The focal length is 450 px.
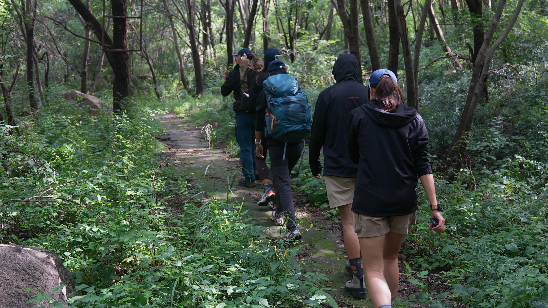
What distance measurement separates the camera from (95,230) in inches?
155

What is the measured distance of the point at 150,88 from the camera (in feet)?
89.4

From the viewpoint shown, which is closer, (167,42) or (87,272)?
(87,272)

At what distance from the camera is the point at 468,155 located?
7377 mm

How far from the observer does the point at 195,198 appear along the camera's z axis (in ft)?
20.4

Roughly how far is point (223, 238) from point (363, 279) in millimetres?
1362

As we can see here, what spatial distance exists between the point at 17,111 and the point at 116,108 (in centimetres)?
332

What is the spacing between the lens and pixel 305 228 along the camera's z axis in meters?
5.77

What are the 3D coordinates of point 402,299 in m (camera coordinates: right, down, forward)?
(1.08, 1.22, 3.79)

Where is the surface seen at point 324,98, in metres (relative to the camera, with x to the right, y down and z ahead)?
(0.47, -0.52, 4.24)

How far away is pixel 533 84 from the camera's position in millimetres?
10119

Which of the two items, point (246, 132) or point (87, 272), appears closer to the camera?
point (87, 272)

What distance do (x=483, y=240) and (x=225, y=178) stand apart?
4.34 m

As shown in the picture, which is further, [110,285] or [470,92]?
[470,92]

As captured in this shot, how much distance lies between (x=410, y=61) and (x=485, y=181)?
85.8 inches

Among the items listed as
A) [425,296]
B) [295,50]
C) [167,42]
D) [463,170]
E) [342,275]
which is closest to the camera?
[425,296]

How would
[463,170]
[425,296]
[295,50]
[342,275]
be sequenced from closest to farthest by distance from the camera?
[425,296]
[342,275]
[463,170]
[295,50]

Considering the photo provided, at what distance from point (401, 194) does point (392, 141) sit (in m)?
0.37

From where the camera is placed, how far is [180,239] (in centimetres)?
455

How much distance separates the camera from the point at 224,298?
3.46 meters

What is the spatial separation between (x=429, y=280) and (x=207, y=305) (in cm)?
231

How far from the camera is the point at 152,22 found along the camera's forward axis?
99.6 feet

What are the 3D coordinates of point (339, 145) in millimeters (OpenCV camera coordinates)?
(591, -80, 4067)
